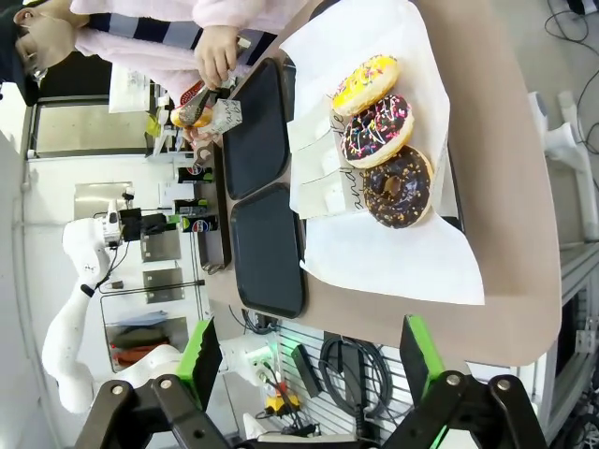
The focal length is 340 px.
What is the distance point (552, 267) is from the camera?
0.240 metres

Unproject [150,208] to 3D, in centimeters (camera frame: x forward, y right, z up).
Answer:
(382.3, -181.2, 27.9)

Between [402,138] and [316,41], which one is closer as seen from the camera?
[402,138]

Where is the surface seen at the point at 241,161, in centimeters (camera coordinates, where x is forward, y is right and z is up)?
(83.3, -14.9, 17.6)

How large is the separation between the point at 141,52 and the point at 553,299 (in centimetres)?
92.2

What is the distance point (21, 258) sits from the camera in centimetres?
275.5

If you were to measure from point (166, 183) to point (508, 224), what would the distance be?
4.148m

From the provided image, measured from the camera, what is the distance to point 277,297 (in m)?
0.702

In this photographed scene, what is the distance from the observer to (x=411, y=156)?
0.339 meters

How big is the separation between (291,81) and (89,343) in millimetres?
4096

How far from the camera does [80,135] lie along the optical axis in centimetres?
339.5

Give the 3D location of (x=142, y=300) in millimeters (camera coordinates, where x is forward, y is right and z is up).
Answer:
(3842, -1954, -864)

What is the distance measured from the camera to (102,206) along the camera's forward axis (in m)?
3.487

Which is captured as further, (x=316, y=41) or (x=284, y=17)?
(x=284, y=17)

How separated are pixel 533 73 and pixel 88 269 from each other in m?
1.181

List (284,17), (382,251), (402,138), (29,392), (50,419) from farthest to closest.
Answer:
1. (50,419)
2. (29,392)
3. (284,17)
4. (382,251)
5. (402,138)

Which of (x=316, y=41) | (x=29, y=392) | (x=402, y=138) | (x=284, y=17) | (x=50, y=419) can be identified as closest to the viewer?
(x=402, y=138)

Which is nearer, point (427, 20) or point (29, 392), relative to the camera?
point (427, 20)

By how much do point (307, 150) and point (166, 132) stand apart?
295.0cm

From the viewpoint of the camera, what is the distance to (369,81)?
34.1cm

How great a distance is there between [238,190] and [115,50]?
0.498 m

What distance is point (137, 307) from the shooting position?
3797 mm

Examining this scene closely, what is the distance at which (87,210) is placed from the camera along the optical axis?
3.381 metres
